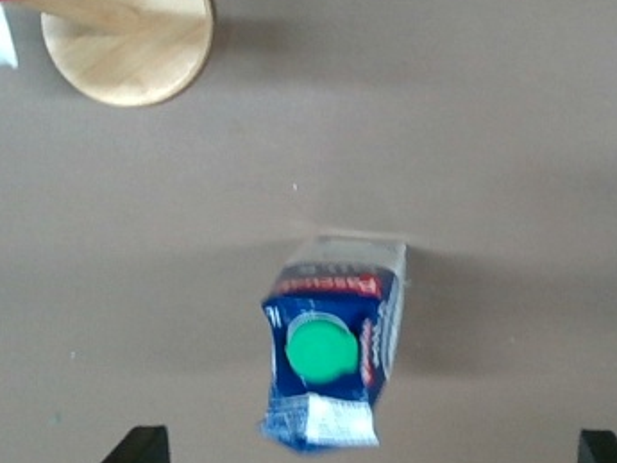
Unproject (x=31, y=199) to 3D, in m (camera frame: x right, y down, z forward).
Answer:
(-0.212, -0.026, 0.576)

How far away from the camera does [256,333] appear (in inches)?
22.34

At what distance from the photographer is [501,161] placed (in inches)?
20.27

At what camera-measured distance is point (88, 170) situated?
0.566 meters

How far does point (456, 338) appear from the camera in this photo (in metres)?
0.543

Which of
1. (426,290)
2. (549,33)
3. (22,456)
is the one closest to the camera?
(549,33)

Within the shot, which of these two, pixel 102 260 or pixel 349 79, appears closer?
pixel 349 79

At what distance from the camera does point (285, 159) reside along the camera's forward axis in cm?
54.1

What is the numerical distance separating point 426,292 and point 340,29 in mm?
212

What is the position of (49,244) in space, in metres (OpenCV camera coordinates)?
(-0.200, 0.009, 0.580)

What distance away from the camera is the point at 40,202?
576mm

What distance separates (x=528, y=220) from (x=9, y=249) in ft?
1.337

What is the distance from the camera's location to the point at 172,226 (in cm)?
56.3

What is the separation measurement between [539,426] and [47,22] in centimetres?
49.1

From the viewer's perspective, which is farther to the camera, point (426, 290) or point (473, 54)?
point (426, 290)

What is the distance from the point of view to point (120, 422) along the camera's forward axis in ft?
1.961

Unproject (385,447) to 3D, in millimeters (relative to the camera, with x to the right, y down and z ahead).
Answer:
(64, 176, 567)

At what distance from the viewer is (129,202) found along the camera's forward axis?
0.565 m

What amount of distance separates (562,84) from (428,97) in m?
0.102

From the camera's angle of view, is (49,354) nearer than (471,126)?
No

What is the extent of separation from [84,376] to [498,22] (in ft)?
1.411

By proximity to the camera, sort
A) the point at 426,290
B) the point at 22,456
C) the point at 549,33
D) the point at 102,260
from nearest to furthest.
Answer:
the point at 549,33 < the point at 426,290 < the point at 102,260 < the point at 22,456

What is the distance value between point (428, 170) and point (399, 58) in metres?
0.088
